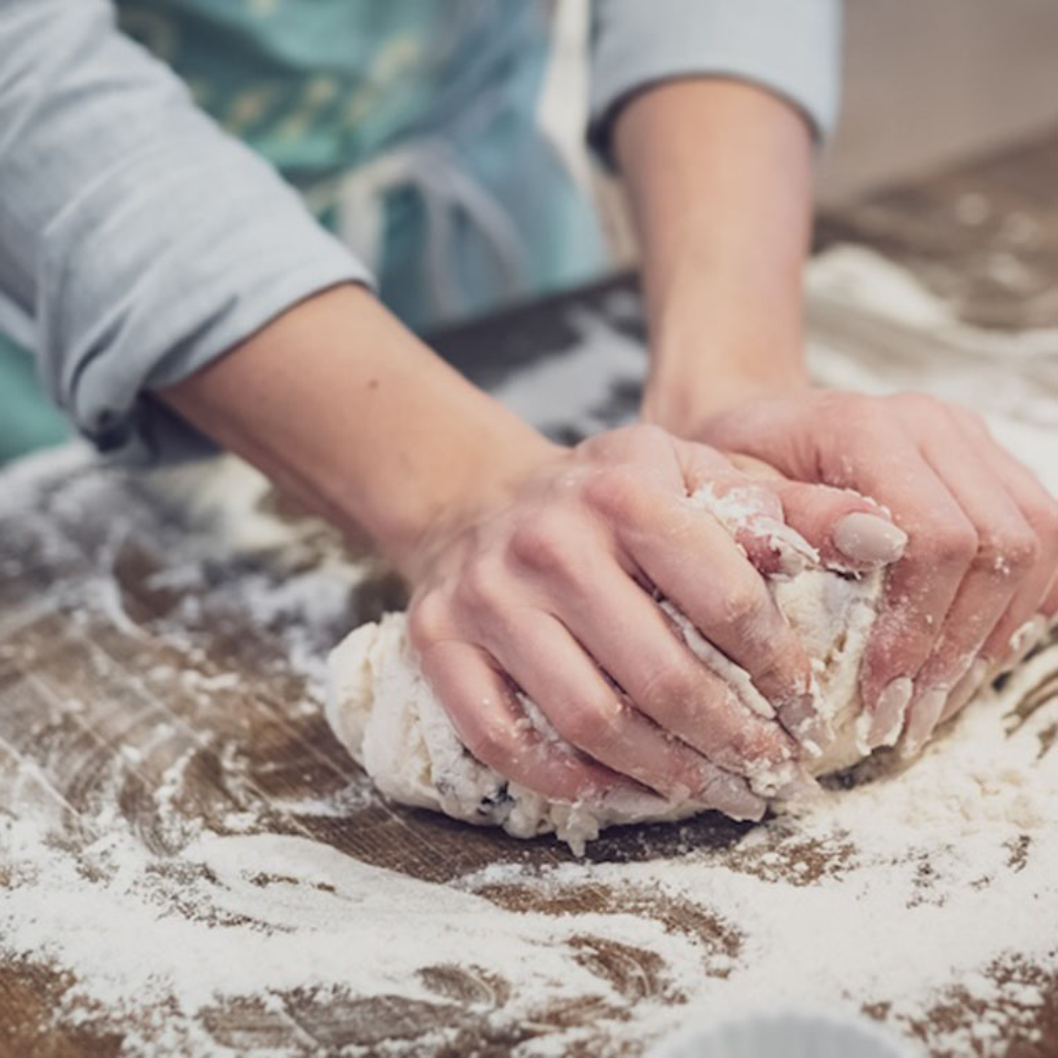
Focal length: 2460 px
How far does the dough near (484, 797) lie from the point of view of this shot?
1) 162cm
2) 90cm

2) 90cm

